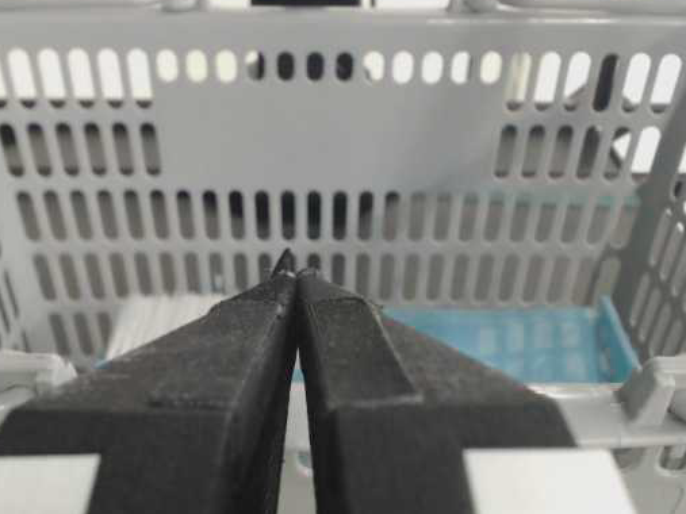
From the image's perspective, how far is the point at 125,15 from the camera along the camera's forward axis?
0.35m

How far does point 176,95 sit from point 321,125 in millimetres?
68

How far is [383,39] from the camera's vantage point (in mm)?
369

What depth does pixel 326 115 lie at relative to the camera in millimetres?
402

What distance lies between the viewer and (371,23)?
0.36 meters

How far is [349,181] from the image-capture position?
1.395ft

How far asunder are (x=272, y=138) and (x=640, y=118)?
17.3 cm

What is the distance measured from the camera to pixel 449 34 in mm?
369

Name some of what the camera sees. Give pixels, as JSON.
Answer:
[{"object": "dustpan", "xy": [512, 341]}]

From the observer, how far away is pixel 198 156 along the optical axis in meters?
0.41

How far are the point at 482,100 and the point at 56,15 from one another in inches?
7.57

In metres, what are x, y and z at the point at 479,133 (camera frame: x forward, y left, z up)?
(0.413, -0.065, 0.059)

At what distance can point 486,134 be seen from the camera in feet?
1.36

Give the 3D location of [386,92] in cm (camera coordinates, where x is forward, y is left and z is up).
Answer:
(39.6, -2.0, 7.6)

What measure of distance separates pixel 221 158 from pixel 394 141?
83 millimetres
